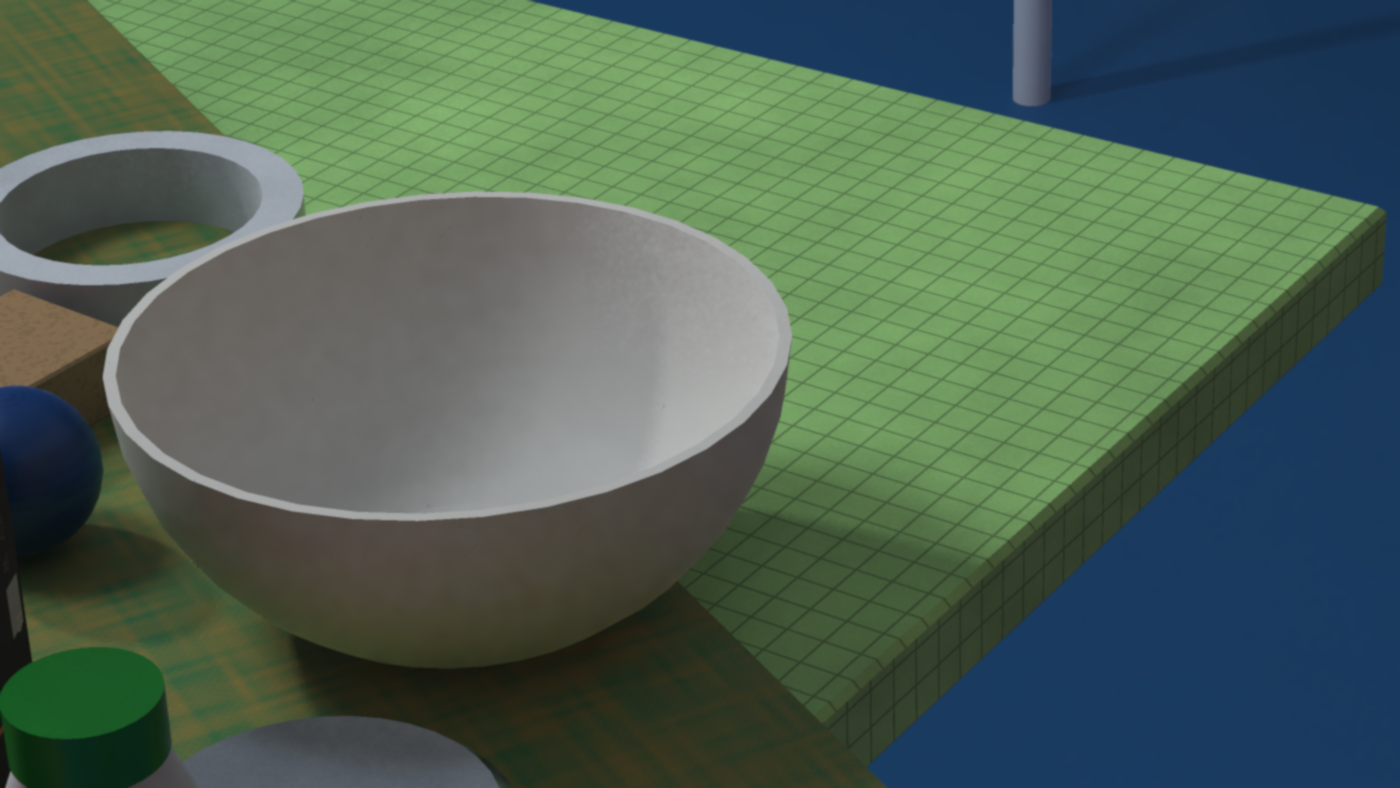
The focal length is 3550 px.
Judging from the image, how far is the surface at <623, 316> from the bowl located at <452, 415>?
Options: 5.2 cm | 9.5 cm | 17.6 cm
5.2 cm
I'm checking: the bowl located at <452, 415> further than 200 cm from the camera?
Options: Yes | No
No
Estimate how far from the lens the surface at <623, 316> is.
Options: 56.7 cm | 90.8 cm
90.8 cm
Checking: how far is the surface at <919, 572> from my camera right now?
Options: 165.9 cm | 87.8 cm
87.8 cm
